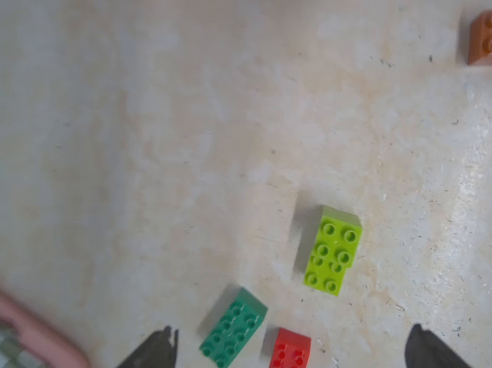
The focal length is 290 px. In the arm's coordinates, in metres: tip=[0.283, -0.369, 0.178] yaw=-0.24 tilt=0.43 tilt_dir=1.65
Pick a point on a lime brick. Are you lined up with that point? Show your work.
Lime brick: pixel (335, 244)
Where the gripper would land: (310, 227)
Gap right in the image ~ 0.020 m
Gap up in the image ~ -0.004 m
Image right, in the arm's axes = (cos(yaw), sin(yaw)) = (cos(-0.24), sin(-0.24)) = (0.971, -0.238)
Image up, in the arm's axes = (-sin(yaw), cos(yaw)) = (0.238, 0.971)
Move = gap right * image right + gap up * image up = 0.020 * (0.971, -0.238) + (-0.004) * (0.238, 0.971) = (0.018, -0.009) m
Target = tip + move = (0.283, -0.369) + (0.018, -0.009) = (0.301, -0.378) m
Distance to move = sqrt(0.018**2 + (-0.009)**2) = 0.02012 m
Lined up (within 0.02 m)? 0.02012 >= 0.02, so no
